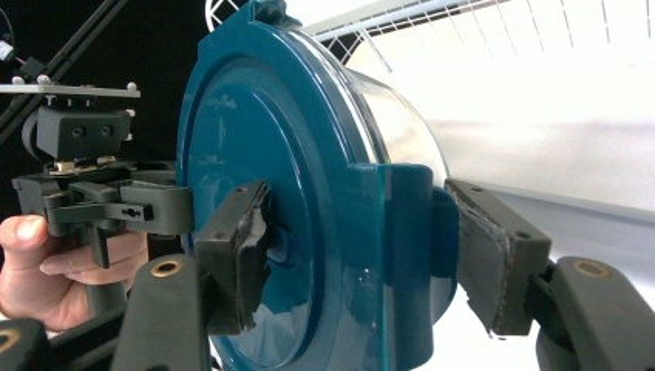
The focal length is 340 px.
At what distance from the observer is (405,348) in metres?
0.070

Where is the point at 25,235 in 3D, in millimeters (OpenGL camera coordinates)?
(-161, -27, -178)

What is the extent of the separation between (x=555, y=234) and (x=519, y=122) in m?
0.107

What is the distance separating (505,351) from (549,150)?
0.523ft

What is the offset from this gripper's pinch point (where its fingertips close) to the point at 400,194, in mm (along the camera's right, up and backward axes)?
(6, 5, 46)

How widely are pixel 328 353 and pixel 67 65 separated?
1.187 m

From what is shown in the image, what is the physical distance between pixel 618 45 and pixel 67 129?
1.366ft

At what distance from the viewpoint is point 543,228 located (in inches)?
10.11

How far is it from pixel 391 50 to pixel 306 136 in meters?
0.486

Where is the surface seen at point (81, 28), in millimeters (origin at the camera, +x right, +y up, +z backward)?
(-685, 436, -929)

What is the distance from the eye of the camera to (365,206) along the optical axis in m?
0.068

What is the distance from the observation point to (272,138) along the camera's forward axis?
0.309 ft

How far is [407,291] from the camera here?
6.9cm

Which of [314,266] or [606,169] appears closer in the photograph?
[314,266]

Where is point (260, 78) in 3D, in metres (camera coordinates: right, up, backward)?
(-0.020, 0.032, -0.099)

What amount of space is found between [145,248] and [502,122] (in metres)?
0.324

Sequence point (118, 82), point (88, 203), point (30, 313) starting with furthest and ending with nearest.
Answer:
point (118, 82) > point (30, 313) > point (88, 203)

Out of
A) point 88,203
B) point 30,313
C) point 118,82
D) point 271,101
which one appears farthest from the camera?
point 118,82

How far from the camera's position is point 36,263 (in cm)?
20.3

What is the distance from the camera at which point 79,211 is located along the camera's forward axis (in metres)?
0.179

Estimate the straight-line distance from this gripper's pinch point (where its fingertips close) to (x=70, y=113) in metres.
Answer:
0.188

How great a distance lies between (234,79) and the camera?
119mm

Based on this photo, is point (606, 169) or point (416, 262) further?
point (606, 169)

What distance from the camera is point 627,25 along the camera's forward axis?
295 mm

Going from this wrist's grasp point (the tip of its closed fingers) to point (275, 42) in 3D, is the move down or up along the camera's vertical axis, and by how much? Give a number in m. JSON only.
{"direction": "up", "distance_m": 0.044}

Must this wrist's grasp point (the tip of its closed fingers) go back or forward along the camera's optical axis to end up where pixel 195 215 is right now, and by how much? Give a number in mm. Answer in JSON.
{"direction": "forward", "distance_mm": 82}
